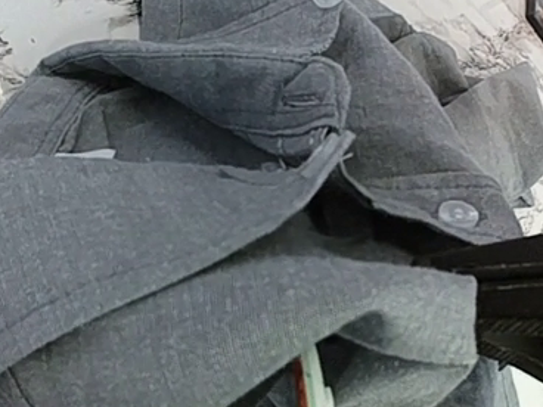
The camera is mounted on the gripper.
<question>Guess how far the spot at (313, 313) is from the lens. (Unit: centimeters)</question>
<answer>7.8</answer>
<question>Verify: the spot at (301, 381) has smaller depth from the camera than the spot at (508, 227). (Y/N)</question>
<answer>Y</answer>
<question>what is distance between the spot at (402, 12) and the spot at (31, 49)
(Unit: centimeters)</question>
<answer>26.2</answer>
